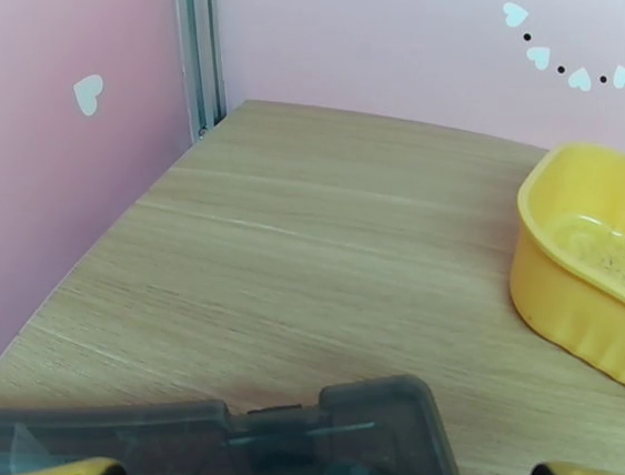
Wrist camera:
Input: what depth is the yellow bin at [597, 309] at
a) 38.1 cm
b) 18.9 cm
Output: b) 18.9 cm
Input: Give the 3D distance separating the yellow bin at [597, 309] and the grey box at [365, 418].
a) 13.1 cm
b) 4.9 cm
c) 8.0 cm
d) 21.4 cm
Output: a) 13.1 cm
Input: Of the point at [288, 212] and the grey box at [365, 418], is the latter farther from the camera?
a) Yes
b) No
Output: b) No
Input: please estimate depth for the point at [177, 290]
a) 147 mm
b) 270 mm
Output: b) 270 mm
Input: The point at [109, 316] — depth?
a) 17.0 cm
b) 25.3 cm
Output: b) 25.3 cm
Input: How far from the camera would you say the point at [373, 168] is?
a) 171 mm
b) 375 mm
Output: b) 375 mm
